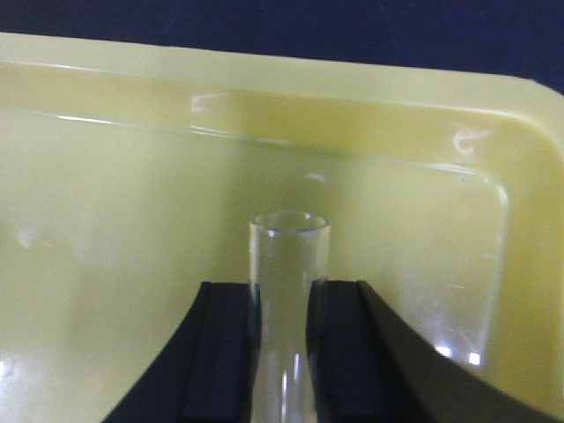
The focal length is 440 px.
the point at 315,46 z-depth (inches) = 7.7
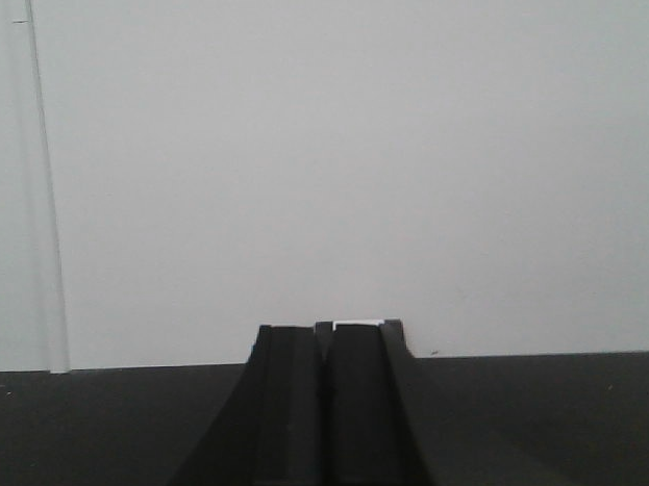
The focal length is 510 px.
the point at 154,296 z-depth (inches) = 34.2
